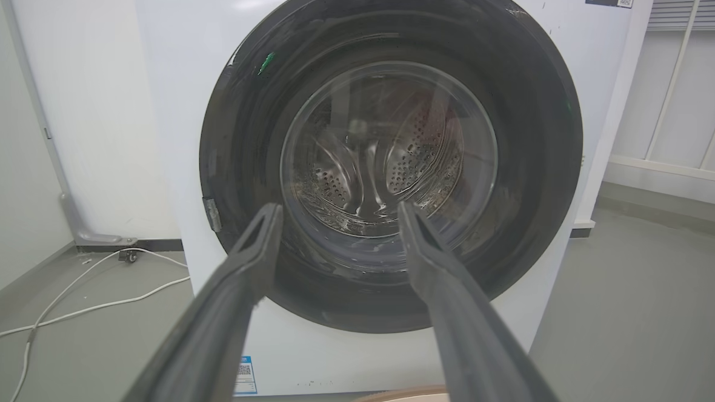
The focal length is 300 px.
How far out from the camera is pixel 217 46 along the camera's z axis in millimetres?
331

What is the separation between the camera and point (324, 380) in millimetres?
580

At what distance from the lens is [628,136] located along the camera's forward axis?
142.9 cm

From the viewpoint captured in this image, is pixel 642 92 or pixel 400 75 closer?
pixel 400 75

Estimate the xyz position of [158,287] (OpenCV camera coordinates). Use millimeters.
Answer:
(-626, 272, 910)

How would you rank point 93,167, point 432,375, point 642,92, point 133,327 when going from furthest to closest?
point 642,92
point 93,167
point 133,327
point 432,375

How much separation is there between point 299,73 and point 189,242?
0.952 ft

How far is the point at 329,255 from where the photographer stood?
47.2 centimetres

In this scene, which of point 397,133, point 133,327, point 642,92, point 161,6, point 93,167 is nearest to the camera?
point 161,6

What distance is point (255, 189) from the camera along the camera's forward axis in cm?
39.3

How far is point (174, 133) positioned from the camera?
1.198 feet

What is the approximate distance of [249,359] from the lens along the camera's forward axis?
53.6 cm

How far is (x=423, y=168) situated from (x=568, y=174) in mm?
191

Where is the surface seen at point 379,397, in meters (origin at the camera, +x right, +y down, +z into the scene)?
(0.034, 0.315, 0.481)

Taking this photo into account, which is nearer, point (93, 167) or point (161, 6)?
point (161, 6)

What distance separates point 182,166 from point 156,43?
14.8 centimetres

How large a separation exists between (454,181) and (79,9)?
42.76 inches

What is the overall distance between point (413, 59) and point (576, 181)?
26.9 cm

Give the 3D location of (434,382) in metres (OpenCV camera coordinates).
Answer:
(0.154, 0.364, 0.605)

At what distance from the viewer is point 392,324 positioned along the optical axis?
1.581 feet

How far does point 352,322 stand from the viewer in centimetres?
47.5

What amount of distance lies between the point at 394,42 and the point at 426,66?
50mm

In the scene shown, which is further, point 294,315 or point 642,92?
point 642,92
